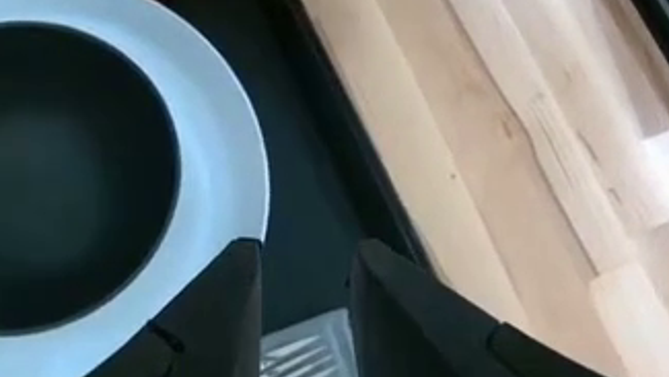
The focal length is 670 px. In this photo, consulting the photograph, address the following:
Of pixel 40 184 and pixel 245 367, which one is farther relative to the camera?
pixel 40 184

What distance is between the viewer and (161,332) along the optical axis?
7.3 centimetres

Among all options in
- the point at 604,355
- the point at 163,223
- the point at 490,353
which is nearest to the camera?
the point at 490,353

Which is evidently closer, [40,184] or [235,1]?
[40,184]

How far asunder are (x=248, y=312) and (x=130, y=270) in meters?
0.237

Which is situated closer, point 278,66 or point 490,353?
point 490,353

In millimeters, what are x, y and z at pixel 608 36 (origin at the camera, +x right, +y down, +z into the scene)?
(192, -109, 498)

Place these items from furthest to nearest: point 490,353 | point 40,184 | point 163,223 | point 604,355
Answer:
point 604,355 → point 40,184 → point 163,223 → point 490,353

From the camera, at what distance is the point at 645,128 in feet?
1.582

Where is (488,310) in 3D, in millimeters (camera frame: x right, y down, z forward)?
(90, 72, 418)

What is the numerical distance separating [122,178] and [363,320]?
28.5 cm

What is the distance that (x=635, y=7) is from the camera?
51.1 centimetres

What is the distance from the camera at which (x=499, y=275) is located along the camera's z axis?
425 millimetres

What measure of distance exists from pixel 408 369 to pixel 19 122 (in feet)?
1.117

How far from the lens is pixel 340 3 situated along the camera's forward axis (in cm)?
45.5

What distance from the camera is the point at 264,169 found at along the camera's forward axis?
0.386 meters

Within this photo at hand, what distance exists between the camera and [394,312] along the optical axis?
0.271 feet

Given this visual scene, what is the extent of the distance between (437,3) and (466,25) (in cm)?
2.5

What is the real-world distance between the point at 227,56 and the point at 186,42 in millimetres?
34

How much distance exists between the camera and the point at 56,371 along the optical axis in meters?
0.336

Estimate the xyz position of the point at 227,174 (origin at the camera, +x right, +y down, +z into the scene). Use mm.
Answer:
(-63, -9, 385)

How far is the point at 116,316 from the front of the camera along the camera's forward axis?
1.162ft

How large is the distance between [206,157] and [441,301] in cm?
31.9
